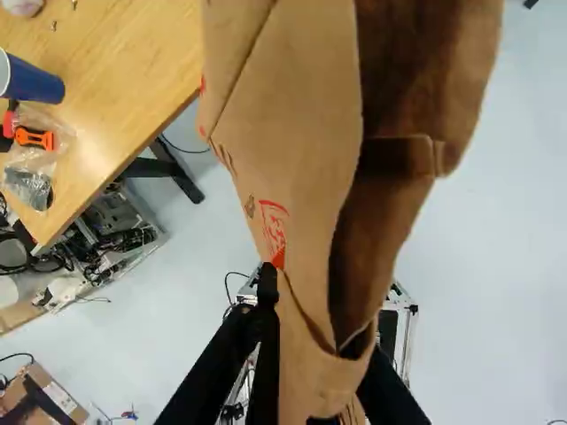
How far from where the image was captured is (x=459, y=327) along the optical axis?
1159 mm

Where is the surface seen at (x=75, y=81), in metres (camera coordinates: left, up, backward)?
(0.485, 0.314, -0.456)

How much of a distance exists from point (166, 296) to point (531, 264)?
208.4cm

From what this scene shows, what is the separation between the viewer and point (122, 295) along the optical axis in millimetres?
1419

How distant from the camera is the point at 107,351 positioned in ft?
5.089

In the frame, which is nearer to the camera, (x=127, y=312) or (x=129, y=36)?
(x=129, y=36)

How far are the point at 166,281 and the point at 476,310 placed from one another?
1.813 m

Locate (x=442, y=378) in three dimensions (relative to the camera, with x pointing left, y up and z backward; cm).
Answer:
(-89.4, -93.9, -122.8)

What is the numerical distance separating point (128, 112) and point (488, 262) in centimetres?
157.0

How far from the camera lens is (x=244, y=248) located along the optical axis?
4.053 ft

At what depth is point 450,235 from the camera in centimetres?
107.3

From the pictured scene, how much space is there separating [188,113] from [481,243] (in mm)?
1663

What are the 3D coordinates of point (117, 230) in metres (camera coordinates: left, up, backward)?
(0.870, -0.051, -1.047)

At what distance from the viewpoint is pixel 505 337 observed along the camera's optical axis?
113.8 centimetres

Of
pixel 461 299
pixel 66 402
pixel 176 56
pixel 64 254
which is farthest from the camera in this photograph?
pixel 66 402

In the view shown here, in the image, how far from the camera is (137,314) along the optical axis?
1.436 meters

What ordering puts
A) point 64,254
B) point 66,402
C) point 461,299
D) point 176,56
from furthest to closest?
point 66,402, point 461,299, point 64,254, point 176,56

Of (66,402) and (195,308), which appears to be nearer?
(195,308)

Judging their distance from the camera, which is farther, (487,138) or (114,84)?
(487,138)

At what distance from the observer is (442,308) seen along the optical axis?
1151mm

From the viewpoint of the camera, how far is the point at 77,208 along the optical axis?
517 mm

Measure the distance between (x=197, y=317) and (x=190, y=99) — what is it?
4.427 feet

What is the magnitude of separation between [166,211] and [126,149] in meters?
0.865
